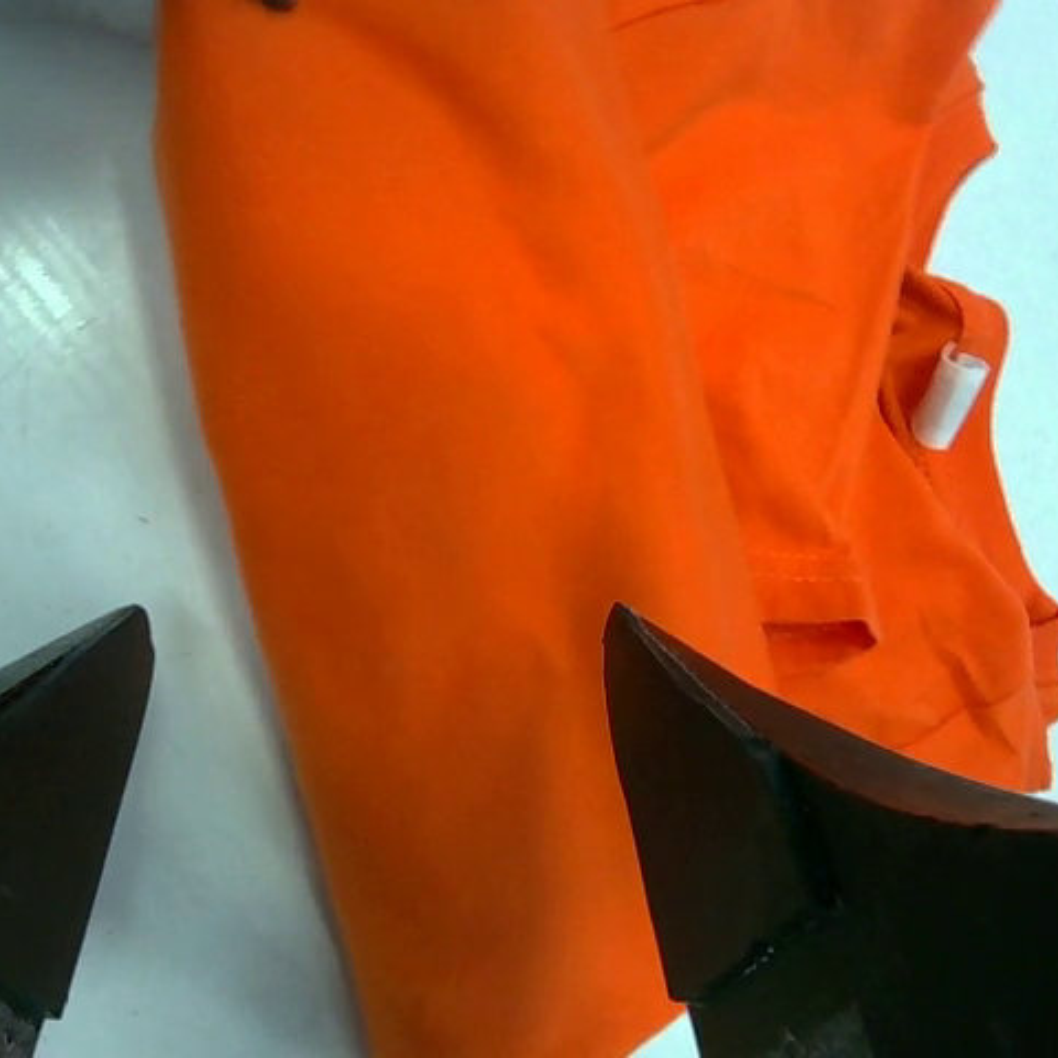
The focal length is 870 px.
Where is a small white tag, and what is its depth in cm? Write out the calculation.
Pixel: (948, 397)
Edge pixels: (924, 447), (969, 356)
Span in the image = √((969 − 924)² + (447 − 356)²) = 102 px
Real span ≈ 2.7 cm
Distance = focal length × real span / span in the image = 870 × 2.7 / 102 = 23.0 cm
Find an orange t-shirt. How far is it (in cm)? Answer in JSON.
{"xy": [430, 441], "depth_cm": 16.4}
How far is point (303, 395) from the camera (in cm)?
15.9
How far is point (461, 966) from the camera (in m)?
0.18
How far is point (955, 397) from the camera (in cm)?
24.1
